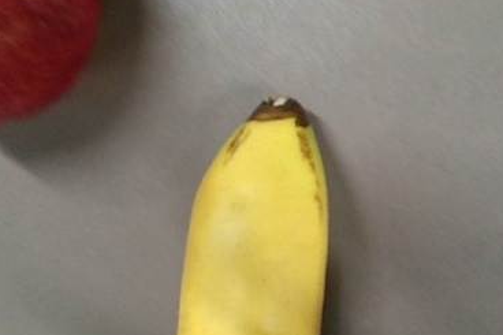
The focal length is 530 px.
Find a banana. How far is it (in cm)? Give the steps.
Pixel: (256, 253)
Opposite edges: (180, 309), (320, 319)
Size in the image = √((320 - 180)² + (319 - 309)²) = 140 px
True size ≈ 3.5 cm
Distance from the camera = focal length · true size / size in the image = 530 · 3.5 / 140 = 13.2 cm
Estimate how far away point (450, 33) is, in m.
0.14
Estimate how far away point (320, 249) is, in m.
0.13
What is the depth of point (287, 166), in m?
0.12
